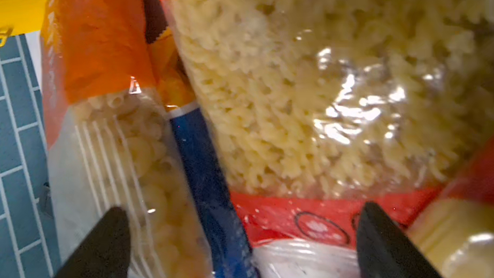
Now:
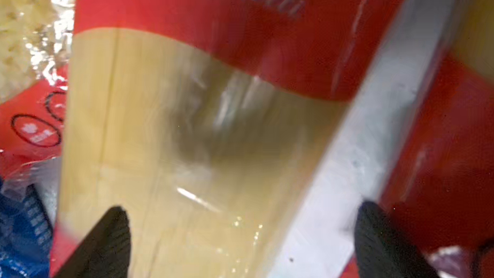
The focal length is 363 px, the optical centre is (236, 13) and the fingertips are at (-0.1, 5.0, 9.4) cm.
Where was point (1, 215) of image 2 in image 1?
[223, 260]
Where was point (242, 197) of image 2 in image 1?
out of view
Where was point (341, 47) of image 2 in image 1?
out of view
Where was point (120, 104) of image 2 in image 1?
out of view
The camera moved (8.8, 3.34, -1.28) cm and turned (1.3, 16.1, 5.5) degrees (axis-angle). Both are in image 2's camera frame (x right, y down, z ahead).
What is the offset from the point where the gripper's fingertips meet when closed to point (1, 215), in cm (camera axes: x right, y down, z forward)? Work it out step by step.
In image 1: (223, 260)
Lens distortion: small
With the camera's turn undone = (223, 260) rotated by (-1.3, -16.1, -5.5) degrees = (142, 288)
Disparity in x = 142 - 1 = 141 px
Pixels from centre = 142 - 236 = -94 px
Depth = (focal length * move right - pixels from centre * move ahead) / disparity = (363 * 8.8 - (-94) * (-1.28)) / 141 = (3194.4 - 120.32) / 141 = 3074.08 / 141 = 21.8 cm
Right of the camera ≈ -14.2 cm
Down from the camera ≈ 11.3 cm
From the fingertips = (right, down, depth) - fingertips = (-14.2, 11.3, 21.8) - (-0.1, 5.0, 9.4) = (-14.1, 6.3, 12.4) cm
If I closed now, would that point be between the fingertips? no
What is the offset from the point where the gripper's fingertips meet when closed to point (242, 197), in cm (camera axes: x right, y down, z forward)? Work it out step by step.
In image 1: out of view, so can't triangulate
Depth by eye ≈ 9.5 cm
Right of the camera ≈ 0.2 cm
Down from the camera ≈ 4.5 cm
From the fingertips = (right, down, depth) - fingertips = (0.2, 4.5, 9.5) - (-0.1, 5.0, 9.4) = (0.3, -0.5, 0.1) cm
If I closed now, would that point be between the fingertips? yes
